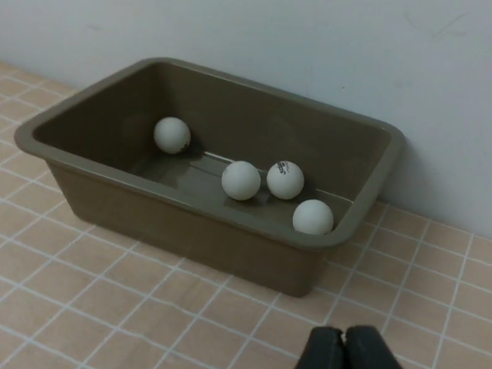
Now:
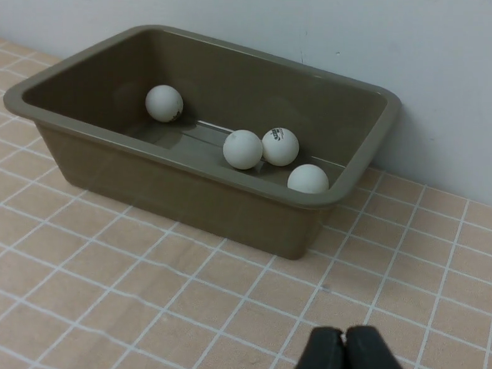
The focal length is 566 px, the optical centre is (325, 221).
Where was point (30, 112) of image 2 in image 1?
[40, 150]
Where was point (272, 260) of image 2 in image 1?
[277, 298]
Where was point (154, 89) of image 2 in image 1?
[162, 121]
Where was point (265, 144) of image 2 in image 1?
[270, 177]
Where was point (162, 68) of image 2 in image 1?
[170, 100]
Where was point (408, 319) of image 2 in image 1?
[412, 360]
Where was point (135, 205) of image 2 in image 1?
[142, 240]
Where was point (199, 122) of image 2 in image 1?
[206, 154]
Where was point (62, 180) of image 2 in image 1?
[71, 214]
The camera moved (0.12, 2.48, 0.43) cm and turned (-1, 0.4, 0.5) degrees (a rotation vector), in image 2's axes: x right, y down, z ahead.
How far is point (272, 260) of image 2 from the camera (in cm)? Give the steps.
In image 1: (277, 298)
Lens distortion: small
Corrected for the turn = (277, 298) rotated by (1, -0.4, -0.5) degrees = (274, 288)
Parallax in y = 288 - 260 = 28 px
Pixels from centre = 288 - 221 = 67 px
Depth = (focal length * move down - pixels from centre * move ahead) / parallax = (566 * 2.48 - 67 * 0.43) / 28 = (1403.68 - 28.81) / 28 = 1374.87 / 28 = 49.1 cm
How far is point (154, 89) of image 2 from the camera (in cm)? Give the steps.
In image 1: (162, 121)
Lens distortion: small
Corrected for the turn = (162, 121) rotated by (1, -0.4, -0.5) degrees = (156, 112)
Parallax in y = 112 - 89 = 23 px
Pixels from centre = 112 - 221 = -109 px
Depth = (focal length * move down - pixels from centre * move ahead) / parallax = (566 * 2.48 - (-109) * 0.43) / 23 = (1403.68 - (-46.87)) / 23 = 1450.55 / 23 = 63.1 cm
